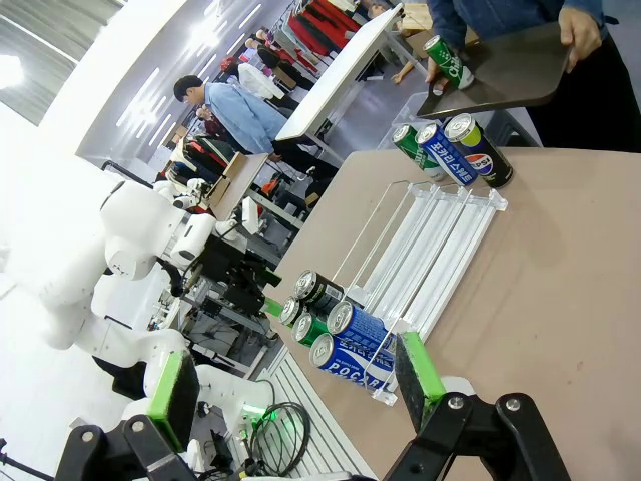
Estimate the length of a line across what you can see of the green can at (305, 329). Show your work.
Actual span ≈ 5.3 cm
Edge pixels: (294, 339), (320, 319)
Span in pixels = √((320 − 294)² + (339 − 319)²) = 33 px
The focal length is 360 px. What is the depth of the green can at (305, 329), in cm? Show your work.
Distance from the camera = focal length × actual span ÷ span in pixels = 360 × 5.3 ÷ 33 = 57.8 cm
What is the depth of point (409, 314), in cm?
59.9
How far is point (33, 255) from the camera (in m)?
2.488
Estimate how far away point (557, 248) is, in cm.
43.2
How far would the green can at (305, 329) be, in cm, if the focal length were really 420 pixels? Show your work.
Distance from the camera = focal length × actual span ÷ span in pixels = 420 × 5.3 ÷ 33 = 67.5 cm
